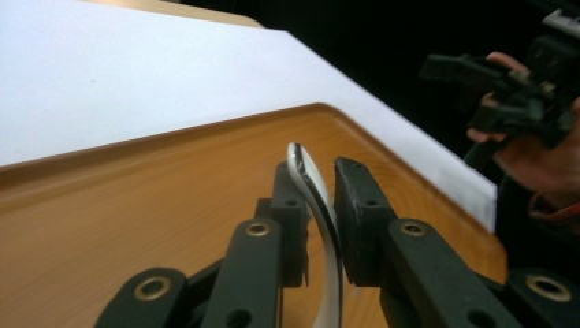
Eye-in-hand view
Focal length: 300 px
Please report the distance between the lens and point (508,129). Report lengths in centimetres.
Maybe 25.0 centimetres.
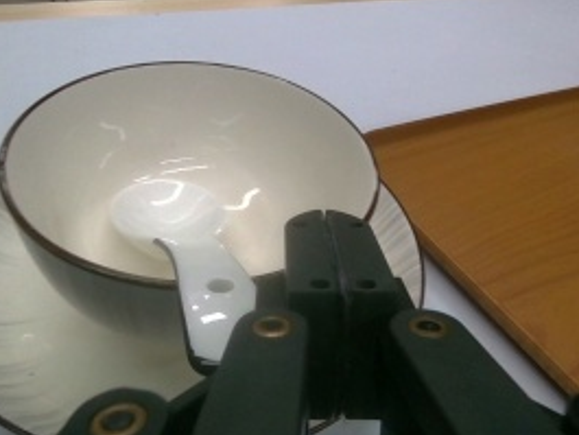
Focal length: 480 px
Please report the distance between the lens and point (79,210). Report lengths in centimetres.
Maybe 16.5 centimetres.
